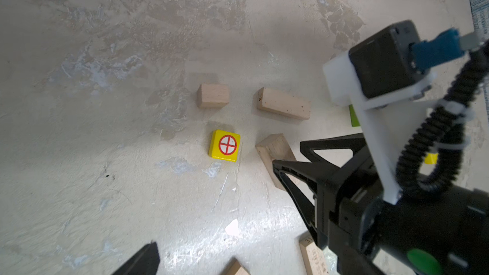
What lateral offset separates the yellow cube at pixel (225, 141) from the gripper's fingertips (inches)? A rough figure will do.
left 1
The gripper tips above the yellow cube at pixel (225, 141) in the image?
no
